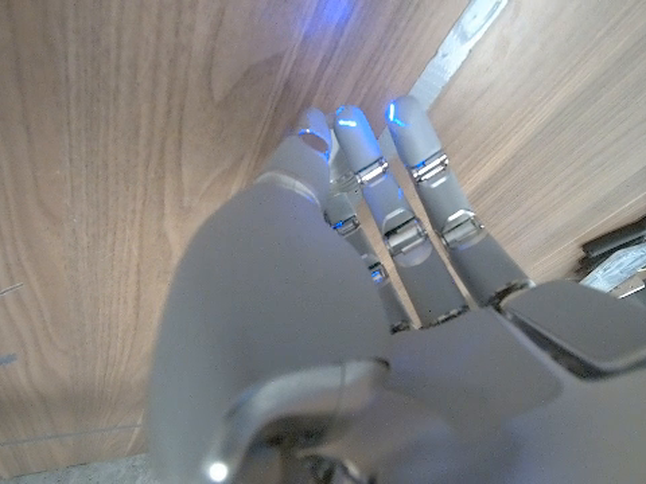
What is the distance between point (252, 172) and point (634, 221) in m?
0.654

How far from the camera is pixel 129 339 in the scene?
0.981 ft

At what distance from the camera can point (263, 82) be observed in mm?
152

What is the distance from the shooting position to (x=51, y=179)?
0.167 m

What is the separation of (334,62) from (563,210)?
29.3 cm

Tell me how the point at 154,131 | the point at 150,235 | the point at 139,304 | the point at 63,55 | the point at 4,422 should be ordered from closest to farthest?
the point at 63,55 < the point at 154,131 < the point at 150,235 < the point at 139,304 < the point at 4,422

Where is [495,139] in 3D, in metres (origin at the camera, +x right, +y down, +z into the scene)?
(0.124, -0.067, 0.210)

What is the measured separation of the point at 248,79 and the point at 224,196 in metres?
0.071

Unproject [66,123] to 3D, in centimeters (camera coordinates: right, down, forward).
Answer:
(-11.9, -5.0, 14.9)

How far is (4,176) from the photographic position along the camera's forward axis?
0.529 ft

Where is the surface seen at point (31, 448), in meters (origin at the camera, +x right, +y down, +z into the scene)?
(-0.433, 0.284, 0.459)

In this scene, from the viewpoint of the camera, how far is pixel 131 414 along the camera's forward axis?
1.502 ft

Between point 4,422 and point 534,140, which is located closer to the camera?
point 534,140

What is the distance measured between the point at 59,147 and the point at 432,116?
7.93 inches

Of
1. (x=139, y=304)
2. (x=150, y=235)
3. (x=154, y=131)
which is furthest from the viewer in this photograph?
(x=139, y=304)

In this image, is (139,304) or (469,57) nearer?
(469,57)

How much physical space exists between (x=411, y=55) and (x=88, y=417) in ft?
1.820

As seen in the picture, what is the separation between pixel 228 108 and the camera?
15.8 centimetres

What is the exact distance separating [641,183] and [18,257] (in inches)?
26.38

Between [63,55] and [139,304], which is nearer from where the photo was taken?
[63,55]

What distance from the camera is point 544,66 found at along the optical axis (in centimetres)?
17.6

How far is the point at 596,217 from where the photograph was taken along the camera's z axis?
1.442 ft

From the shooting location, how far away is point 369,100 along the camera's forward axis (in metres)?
0.170
